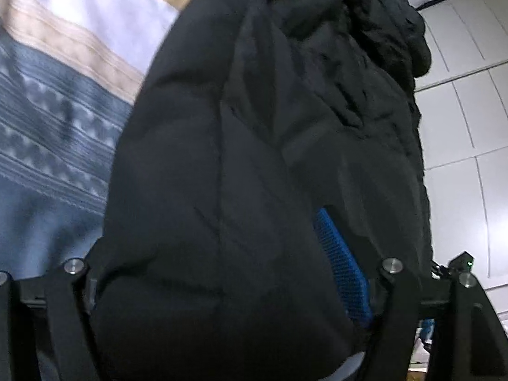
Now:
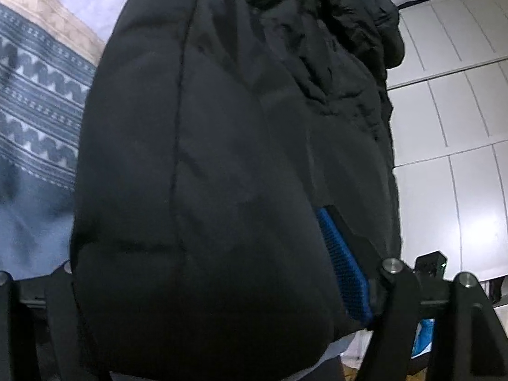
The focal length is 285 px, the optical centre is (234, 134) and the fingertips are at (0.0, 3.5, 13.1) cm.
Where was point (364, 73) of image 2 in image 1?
[395, 91]
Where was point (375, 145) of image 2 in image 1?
[407, 161]
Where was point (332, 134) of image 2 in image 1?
[368, 157]
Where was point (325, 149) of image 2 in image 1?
[363, 172]
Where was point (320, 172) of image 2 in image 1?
[360, 195]
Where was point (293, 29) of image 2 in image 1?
[329, 57]
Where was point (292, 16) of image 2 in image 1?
[328, 43]
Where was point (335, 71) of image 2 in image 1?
[369, 91]
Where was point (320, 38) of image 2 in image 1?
[353, 59]
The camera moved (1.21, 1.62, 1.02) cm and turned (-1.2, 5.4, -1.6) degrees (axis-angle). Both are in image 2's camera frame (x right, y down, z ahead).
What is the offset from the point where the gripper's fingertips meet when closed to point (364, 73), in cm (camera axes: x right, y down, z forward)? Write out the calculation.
In image 1: (395, 91)
Lens distortion: too large to triangulate
Estimated depth ≈ 28.8 cm
Right of the camera ≈ 14.5 cm
Down from the camera ≈ -6.9 cm
From the fingertips = (right, down, depth) − fingertips = (14.5, -6.9, 28.8) − (0.0, 3.5, 13.1) = (14.5, -10.4, 15.7) cm
Between the fingers? no
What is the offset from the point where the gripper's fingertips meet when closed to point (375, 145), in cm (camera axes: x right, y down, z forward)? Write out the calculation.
In image 1: (407, 161)
Lens distortion: too large to triangulate
Estimated depth ≈ 24.7 cm
Right of the camera ≈ 13.5 cm
Down from the camera ≈ 1.1 cm
From the fingertips = (right, down, depth) − fingertips = (13.5, 1.1, 24.7) − (0.0, 3.5, 13.1) = (13.5, -2.4, 11.6) cm
Between the fingers? no
